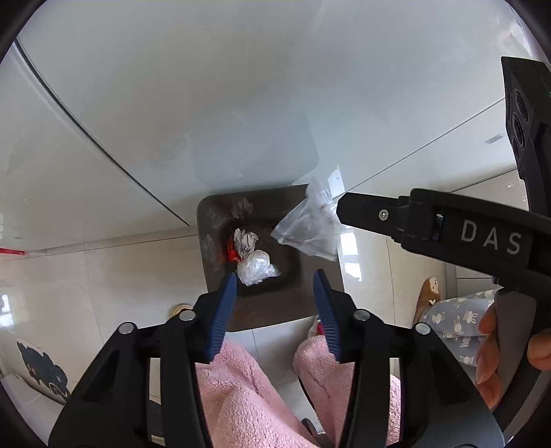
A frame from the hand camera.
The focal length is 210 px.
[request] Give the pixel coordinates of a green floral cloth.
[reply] I can't answer that: there isn't a green floral cloth in the photo.
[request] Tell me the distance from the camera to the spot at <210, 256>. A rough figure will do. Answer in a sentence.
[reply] The spot at <210, 256> sits about 0.28 m away.
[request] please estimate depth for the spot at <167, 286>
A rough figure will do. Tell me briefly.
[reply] Depth: 0.57 m.
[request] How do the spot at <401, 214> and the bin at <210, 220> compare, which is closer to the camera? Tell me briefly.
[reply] Going with the spot at <401, 214>.
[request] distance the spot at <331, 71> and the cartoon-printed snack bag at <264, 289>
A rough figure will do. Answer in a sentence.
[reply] I don't see any cartoon-printed snack bag in this image.
